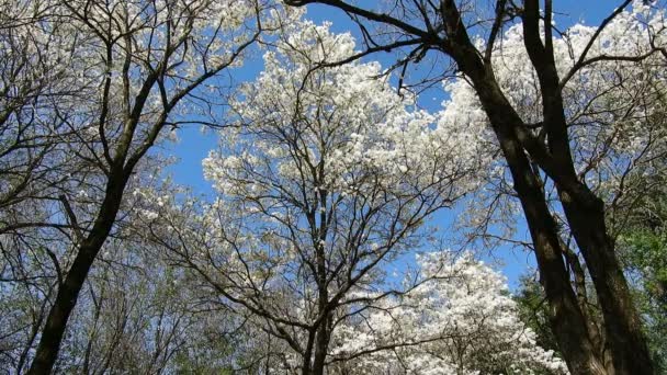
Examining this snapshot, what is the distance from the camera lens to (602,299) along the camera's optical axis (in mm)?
2785

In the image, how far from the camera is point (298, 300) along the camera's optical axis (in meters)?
9.69

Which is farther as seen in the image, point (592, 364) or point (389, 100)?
point (389, 100)

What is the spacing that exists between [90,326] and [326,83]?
9.63 m

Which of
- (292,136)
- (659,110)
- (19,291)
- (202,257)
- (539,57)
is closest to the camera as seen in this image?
(539,57)

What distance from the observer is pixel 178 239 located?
8.20 metres

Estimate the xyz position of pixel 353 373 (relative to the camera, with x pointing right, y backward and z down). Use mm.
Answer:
(488, -13633, 4476)

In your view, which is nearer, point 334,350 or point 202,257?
point 202,257

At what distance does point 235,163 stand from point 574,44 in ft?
20.7

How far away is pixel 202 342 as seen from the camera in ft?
49.9

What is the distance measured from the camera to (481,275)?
675 inches

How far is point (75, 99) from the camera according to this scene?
5902 millimetres

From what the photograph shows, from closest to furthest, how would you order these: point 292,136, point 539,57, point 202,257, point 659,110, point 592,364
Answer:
1. point 592,364
2. point 539,57
3. point 659,110
4. point 202,257
5. point 292,136

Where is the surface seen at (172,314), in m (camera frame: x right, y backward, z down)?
(-4.35, -15.34, 3.43)

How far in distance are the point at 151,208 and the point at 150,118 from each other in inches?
51.0

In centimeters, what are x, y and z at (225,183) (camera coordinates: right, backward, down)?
(-191, -1002, -7)

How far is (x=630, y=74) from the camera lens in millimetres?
6898

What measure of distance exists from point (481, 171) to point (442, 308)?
911 cm

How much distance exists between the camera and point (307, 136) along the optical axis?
32.5 feet

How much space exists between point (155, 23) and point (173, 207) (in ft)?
11.6

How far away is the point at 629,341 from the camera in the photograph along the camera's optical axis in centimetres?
267

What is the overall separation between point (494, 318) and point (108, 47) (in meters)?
14.0
